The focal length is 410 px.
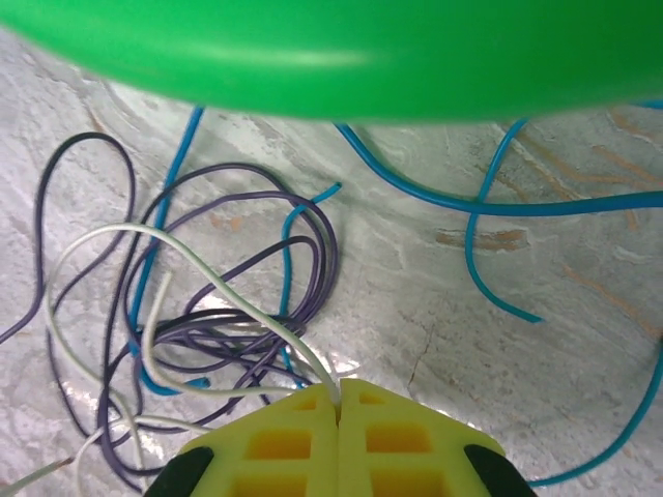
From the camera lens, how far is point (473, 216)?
0.11 meters

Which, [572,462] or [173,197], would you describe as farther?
[173,197]

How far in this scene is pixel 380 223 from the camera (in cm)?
12.0

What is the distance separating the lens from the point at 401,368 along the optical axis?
0.12 m

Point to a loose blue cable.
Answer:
(487, 207)

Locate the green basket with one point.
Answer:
[342, 52]

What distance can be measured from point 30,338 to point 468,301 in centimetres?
17.3

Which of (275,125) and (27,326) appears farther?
(27,326)

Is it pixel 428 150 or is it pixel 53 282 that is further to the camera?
pixel 53 282

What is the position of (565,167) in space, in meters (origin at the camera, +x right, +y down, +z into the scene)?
(0.061, -0.021, 0.105)

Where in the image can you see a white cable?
(186, 249)

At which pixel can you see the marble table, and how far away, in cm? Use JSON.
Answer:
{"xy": [414, 311], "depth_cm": 11.9}

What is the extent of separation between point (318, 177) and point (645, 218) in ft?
0.29

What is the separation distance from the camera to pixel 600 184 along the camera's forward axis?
0.10 m

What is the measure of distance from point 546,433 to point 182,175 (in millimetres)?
137

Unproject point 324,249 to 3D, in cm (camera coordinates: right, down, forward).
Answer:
(-0.3, 0.0, 12.5)

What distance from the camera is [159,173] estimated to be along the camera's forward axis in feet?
0.46

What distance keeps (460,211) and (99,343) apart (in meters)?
0.14

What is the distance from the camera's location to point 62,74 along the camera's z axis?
0.492 ft

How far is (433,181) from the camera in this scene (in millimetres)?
115

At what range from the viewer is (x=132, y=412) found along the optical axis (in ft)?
0.50
